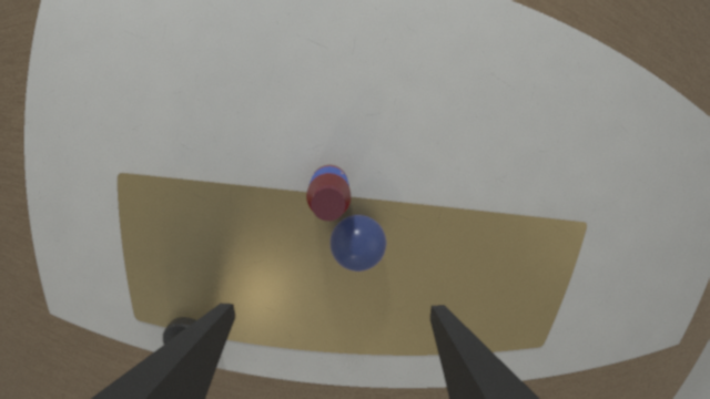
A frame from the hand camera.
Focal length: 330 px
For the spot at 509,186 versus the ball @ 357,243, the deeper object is the spot at 509,186.
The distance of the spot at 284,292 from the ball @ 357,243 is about 6 in.
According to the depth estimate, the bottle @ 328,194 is 11 in from the camera.
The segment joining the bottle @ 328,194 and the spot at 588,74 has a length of 16 in.
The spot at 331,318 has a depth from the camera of 17 in.
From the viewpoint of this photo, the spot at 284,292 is 16 in away.
